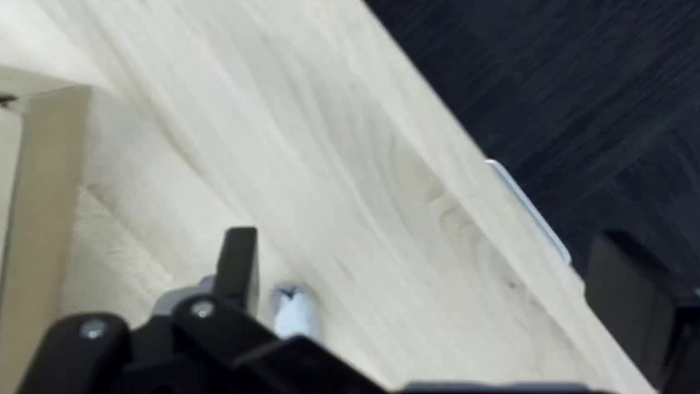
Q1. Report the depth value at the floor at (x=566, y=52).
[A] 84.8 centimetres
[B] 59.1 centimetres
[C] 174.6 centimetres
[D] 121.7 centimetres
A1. D

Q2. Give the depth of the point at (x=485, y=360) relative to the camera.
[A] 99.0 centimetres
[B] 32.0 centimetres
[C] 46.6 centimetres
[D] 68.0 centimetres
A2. B

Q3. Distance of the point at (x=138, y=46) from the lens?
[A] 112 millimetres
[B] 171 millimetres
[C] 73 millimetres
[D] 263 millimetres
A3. D

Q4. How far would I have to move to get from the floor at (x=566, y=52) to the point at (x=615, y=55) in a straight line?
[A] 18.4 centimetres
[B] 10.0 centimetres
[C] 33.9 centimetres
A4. B

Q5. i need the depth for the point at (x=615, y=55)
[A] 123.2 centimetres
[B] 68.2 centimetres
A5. A

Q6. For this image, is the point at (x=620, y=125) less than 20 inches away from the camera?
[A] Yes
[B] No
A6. B

